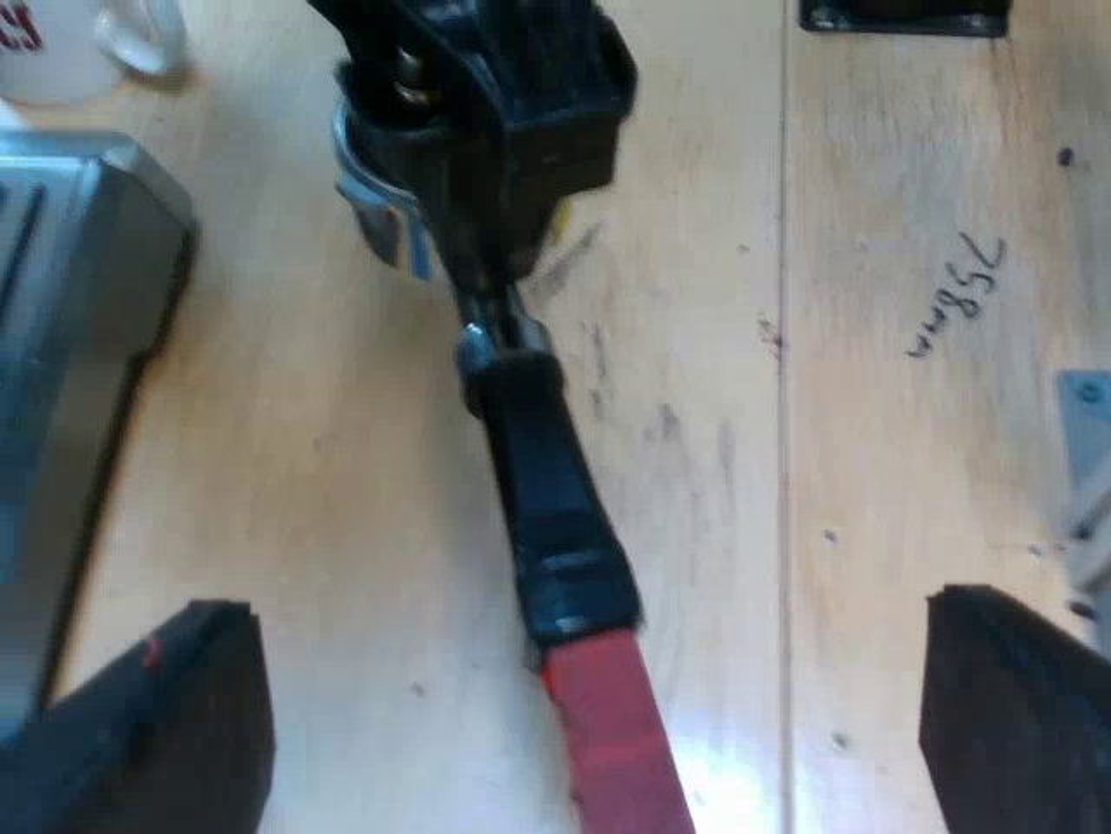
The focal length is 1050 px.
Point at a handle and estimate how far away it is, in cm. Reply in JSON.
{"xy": [117, 33], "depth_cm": 47.5}
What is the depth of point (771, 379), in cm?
40.5
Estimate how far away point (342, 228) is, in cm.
45.1
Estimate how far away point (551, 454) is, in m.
0.250
